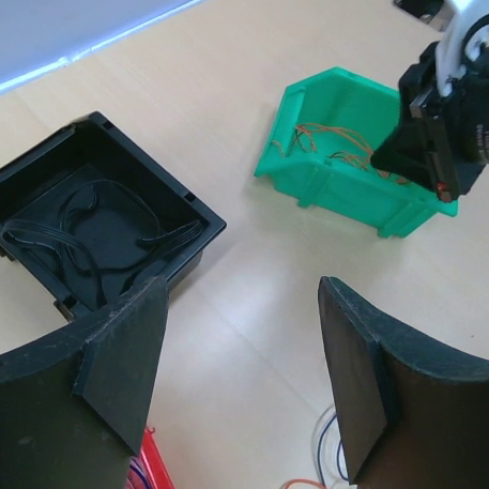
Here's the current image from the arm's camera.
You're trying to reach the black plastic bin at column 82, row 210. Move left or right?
Left.
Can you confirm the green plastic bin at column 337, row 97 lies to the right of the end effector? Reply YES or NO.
YES.
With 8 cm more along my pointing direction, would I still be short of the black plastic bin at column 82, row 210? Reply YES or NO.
YES.
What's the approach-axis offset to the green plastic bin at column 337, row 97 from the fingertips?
11.7 in.
